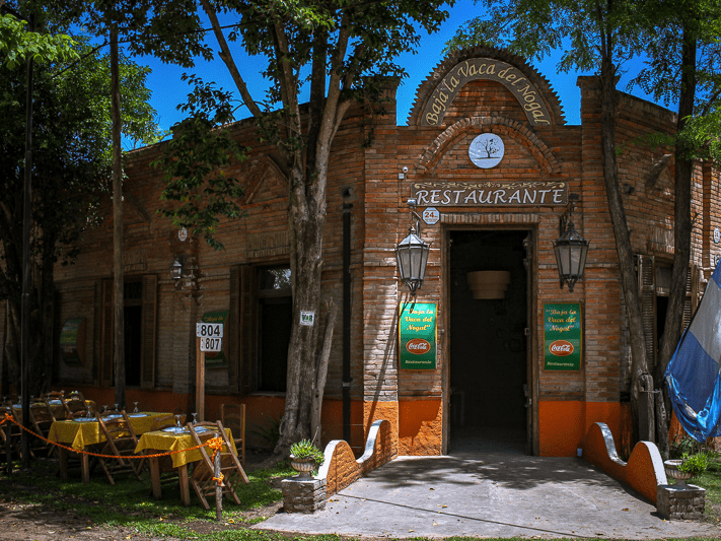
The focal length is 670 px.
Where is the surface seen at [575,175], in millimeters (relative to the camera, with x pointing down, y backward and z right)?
(-1543, -10938, 3479)

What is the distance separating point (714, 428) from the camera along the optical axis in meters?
10.1

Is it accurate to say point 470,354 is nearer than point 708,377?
No

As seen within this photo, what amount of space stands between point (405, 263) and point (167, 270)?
5.91m

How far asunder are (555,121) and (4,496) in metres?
9.73

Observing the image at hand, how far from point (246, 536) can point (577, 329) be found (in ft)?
20.6

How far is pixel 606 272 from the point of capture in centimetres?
1071

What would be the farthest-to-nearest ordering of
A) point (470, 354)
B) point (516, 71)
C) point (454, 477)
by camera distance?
point (470, 354), point (516, 71), point (454, 477)

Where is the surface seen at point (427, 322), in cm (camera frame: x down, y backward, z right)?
(82, -1077, 107)

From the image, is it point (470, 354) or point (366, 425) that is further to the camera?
point (470, 354)

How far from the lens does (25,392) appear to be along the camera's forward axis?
418 inches

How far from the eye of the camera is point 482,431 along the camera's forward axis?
13775 mm

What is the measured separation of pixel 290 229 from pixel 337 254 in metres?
1.13

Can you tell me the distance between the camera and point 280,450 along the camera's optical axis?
10336 millimetres

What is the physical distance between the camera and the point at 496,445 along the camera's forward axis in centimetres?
1197

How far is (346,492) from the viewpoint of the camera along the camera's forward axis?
27.4 ft

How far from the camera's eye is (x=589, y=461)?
33.3ft

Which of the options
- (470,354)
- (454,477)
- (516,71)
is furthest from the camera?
(470,354)

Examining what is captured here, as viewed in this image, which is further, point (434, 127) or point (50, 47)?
point (434, 127)

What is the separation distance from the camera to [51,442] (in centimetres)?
943

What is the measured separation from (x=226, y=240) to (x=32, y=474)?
530 centimetres

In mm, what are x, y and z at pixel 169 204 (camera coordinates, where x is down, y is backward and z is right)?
(-1368, -13966, -3956)

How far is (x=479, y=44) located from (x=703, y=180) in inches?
205
